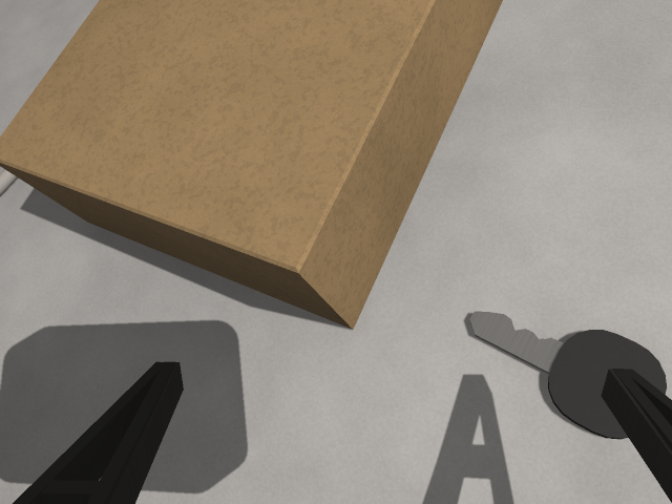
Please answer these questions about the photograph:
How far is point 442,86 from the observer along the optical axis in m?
0.156

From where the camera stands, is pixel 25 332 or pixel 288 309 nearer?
pixel 288 309

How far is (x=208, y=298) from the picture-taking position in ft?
0.558

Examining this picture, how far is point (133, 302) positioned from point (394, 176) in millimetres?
100

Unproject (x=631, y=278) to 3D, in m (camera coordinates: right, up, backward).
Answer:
(0.076, -0.007, -0.134)

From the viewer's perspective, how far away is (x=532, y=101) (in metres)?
0.164

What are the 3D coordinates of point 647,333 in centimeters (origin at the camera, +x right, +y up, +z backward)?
(7.7, -2.0, -12.8)

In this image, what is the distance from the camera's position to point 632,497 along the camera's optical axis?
116 millimetres

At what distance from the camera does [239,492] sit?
142 millimetres

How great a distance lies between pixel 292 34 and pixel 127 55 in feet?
0.181

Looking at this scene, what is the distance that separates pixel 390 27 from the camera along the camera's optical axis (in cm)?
13.2

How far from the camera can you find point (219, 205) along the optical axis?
12.5 centimetres

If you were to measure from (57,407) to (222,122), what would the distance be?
0.110 meters

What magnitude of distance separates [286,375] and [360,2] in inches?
4.14

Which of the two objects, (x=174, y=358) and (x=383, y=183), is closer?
(x=383, y=183)

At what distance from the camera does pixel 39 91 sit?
0.542 ft
